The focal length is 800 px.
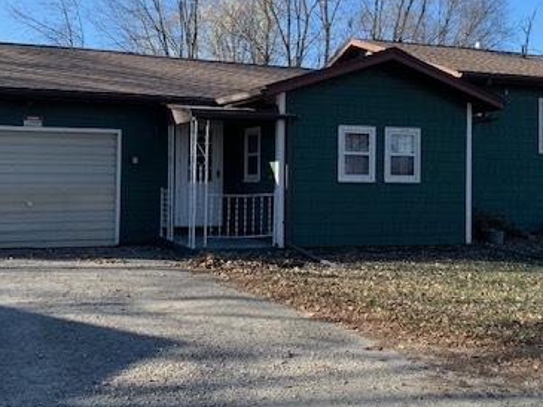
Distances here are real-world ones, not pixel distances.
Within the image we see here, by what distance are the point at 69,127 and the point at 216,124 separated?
3.22 metres

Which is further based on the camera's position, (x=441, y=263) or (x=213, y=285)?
(x=441, y=263)

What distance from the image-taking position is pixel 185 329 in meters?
7.54

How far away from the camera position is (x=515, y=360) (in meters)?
6.59

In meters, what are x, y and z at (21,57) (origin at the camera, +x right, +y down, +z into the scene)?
(-5.20, -3.05, 16.40)

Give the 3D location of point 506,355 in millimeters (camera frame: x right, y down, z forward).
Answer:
(1953, 1265, 6709)

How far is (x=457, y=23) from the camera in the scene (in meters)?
39.3

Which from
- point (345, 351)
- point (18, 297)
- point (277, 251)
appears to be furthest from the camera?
point (277, 251)

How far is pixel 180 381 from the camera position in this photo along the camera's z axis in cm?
576

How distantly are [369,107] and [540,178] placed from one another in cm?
533

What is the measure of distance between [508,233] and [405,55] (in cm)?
486

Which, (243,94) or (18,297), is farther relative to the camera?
(243,94)

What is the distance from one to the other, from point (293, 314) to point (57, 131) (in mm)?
7306

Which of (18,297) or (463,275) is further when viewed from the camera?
(463,275)

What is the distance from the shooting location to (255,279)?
34.9ft

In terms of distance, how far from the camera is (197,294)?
942 centimetres

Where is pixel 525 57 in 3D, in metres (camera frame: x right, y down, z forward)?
(6.55, -3.78, 20.50)

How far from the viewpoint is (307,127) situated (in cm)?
1404

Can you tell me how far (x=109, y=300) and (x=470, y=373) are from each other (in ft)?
14.1

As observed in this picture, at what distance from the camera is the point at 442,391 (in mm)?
5641

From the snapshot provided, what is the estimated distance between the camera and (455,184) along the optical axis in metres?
15.4

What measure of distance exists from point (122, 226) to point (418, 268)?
18.4 feet

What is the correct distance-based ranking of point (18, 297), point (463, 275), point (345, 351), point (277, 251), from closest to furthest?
point (345, 351) < point (18, 297) < point (463, 275) < point (277, 251)
